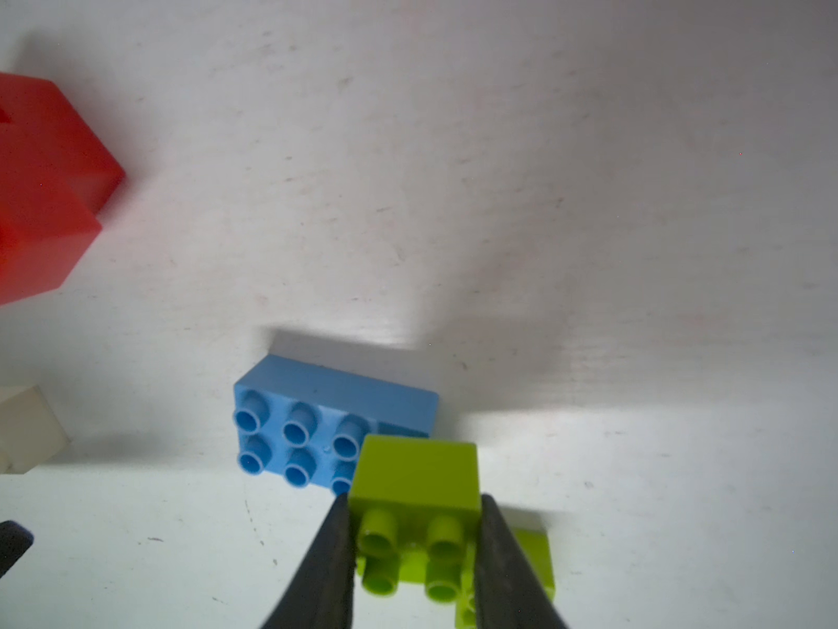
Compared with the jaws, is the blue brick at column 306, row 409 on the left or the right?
Left.

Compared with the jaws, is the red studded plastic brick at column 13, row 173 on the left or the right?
Left.

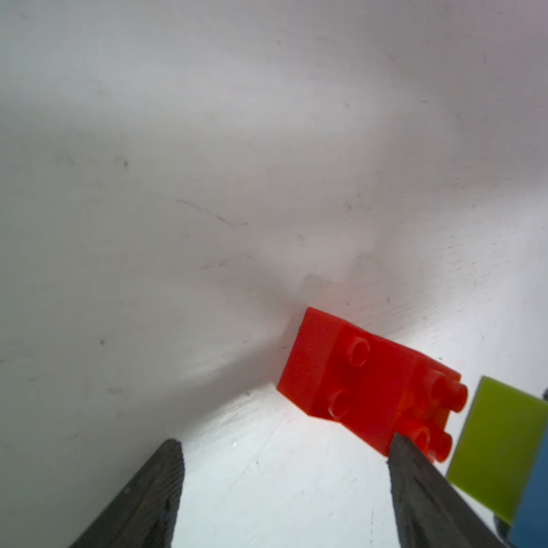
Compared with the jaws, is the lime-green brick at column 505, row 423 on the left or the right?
Right.

